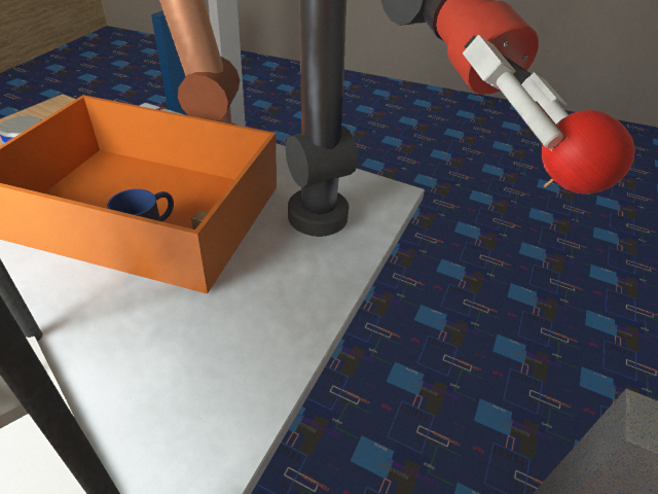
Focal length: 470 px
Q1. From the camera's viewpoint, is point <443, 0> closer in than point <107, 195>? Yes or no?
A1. Yes

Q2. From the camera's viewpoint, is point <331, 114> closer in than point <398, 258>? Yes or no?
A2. Yes

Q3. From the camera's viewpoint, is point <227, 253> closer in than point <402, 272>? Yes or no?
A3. Yes

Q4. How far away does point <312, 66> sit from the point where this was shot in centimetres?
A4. About 66.7 cm

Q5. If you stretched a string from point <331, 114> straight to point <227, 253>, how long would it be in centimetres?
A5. About 27.4 cm

